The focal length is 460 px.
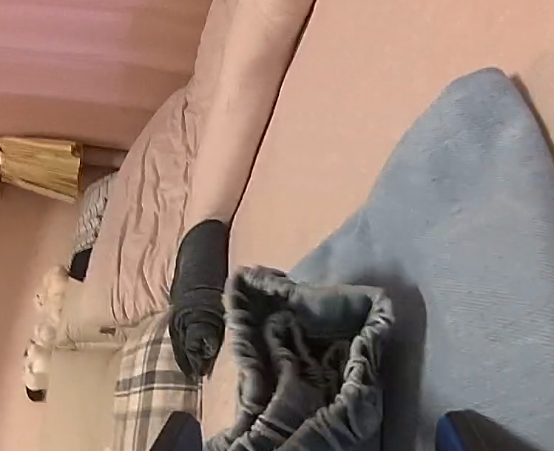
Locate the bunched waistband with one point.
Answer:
(313, 369)

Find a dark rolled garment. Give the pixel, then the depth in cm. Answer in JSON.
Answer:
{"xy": [198, 295], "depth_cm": 71.0}

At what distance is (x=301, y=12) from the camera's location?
1.623 feet

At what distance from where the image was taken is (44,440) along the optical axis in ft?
3.857

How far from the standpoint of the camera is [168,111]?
1394mm

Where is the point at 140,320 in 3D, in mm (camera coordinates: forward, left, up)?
(1128, 359, -235)

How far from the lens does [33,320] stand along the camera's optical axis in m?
1.533

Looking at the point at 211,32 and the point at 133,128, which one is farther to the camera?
the point at 133,128

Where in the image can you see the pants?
[498, 266]

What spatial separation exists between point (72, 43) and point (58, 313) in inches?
36.65

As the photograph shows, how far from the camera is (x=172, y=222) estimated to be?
1122 millimetres

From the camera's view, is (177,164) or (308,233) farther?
(177,164)

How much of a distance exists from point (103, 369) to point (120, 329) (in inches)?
5.47

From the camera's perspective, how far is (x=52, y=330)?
1.401m

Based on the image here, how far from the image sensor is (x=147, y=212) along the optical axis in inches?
47.51

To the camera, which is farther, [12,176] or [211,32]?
[12,176]

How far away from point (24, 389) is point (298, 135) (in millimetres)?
1479

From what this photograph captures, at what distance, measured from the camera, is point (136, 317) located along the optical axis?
1129 mm

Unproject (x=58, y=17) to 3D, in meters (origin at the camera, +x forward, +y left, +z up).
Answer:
(1.292, 0.737, 0.725)

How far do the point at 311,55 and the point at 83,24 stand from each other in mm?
1213
